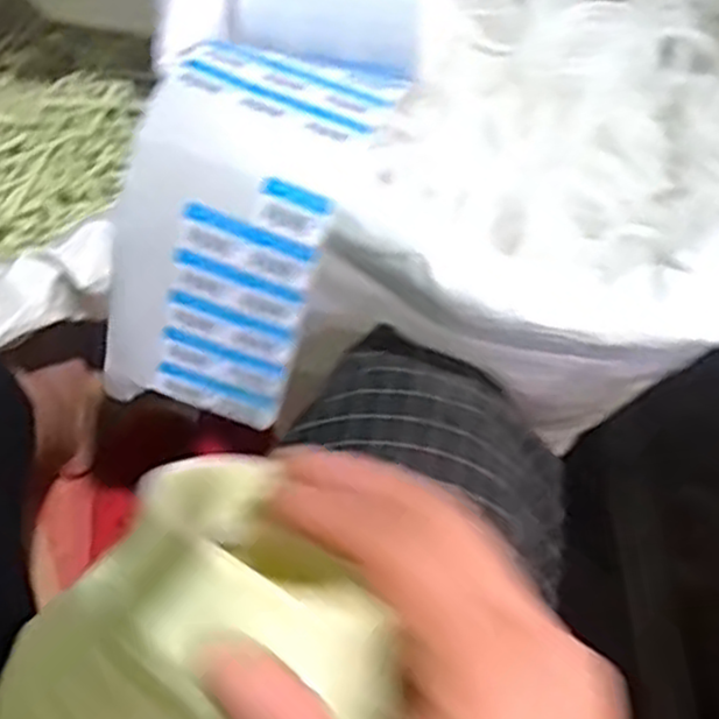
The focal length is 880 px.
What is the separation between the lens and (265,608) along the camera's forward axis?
22.3 centimetres

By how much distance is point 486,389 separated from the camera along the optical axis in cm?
49.0

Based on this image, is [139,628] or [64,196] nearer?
[139,628]

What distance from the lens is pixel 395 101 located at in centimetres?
47.3

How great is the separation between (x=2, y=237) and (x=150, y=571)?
0.826m

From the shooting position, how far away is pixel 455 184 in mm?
515

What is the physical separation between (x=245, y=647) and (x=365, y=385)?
0.923 feet

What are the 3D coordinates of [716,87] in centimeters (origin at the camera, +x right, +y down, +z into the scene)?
(19.4, -14.8, 48.7)

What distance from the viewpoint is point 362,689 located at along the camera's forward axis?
0.760 feet

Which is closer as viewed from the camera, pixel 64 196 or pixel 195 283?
pixel 195 283

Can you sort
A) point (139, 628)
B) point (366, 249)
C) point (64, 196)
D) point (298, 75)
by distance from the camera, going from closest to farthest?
point (139, 628) → point (366, 249) → point (298, 75) → point (64, 196)

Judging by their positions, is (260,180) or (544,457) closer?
(260,180)

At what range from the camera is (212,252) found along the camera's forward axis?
17.91 inches

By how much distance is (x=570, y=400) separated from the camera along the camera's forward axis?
1.738ft

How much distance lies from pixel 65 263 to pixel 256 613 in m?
0.552

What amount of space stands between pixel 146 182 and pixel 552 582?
0.323 metres

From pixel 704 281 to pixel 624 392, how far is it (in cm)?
12.1

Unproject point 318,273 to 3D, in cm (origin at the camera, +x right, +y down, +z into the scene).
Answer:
(-2.1, -4.4, 44.9)

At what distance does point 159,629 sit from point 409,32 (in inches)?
14.89

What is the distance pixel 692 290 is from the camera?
42.0 centimetres

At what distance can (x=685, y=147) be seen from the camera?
495mm

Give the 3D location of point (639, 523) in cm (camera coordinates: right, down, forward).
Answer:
(27.9, 16.4, 91.1)

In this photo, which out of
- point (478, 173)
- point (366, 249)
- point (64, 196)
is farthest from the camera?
point (64, 196)
